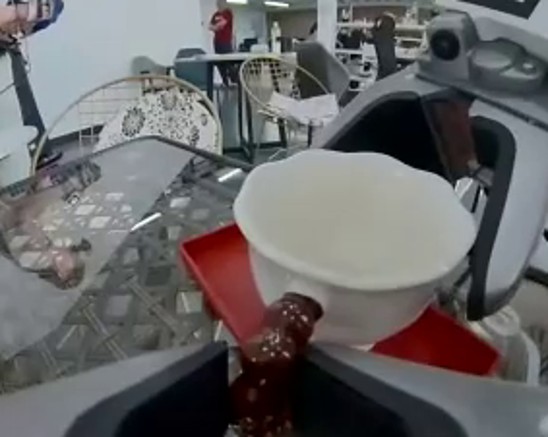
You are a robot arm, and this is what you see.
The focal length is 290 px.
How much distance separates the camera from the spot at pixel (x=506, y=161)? roughly 10.7 cm
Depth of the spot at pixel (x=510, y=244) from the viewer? roughly 9.2 cm
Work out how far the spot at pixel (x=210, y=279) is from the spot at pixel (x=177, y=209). roughly 13.5 cm
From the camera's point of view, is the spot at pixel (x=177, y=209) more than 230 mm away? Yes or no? yes
